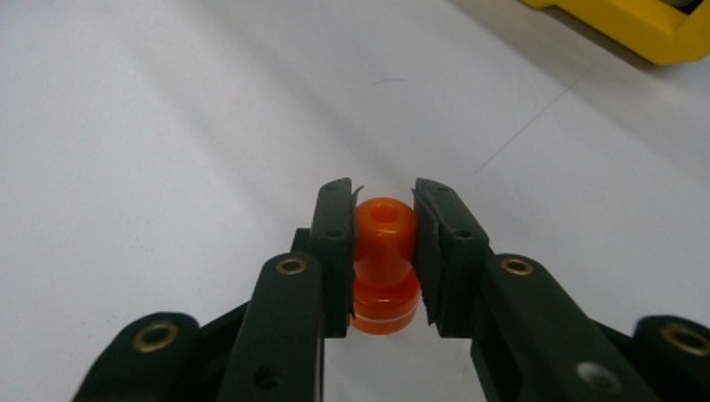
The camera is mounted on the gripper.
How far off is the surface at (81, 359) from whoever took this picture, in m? 0.132m
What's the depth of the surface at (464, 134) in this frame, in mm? 170mm
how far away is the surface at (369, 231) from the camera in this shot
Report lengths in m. 0.094m
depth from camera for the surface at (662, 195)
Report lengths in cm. 15.7cm
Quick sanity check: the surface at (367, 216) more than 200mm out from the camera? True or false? False
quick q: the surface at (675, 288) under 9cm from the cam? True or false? False
